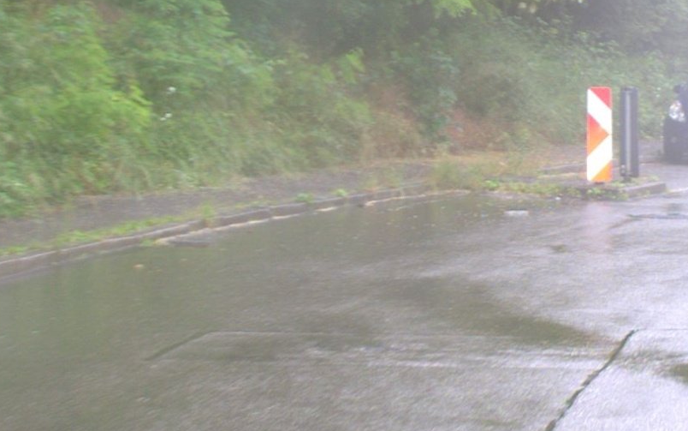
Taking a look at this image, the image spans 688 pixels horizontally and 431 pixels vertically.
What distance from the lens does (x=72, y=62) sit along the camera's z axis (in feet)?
84.4

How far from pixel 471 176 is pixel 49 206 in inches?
352

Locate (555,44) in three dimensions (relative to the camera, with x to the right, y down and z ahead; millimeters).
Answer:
(3178, -2544, 43830)

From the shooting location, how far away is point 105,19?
2832cm

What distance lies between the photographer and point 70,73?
25878 mm

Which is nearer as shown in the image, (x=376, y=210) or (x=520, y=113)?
(x=376, y=210)

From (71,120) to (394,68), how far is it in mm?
10844

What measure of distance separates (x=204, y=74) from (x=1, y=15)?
2.55 m

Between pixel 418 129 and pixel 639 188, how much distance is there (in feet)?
12.9

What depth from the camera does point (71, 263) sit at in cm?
2034

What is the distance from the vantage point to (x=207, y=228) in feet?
77.4

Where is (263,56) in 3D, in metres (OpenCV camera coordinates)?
(-0.80, -1.57, 29.12)

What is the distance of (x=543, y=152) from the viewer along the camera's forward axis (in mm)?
33149

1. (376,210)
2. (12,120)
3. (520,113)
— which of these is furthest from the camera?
(520,113)

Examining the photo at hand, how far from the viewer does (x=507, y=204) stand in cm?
3120

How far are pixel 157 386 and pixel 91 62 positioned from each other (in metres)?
12.5

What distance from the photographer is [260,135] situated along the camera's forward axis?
29.4m

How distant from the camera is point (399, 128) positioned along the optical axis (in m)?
33.6

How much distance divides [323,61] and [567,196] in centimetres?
308

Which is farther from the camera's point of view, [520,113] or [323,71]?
[520,113]

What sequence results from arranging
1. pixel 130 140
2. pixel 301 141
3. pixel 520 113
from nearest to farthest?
1. pixel 130 140
2. pixel 301 141
3. pixel 520 113

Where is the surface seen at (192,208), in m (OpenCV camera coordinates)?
(-1.30, -0.06, 25.41)
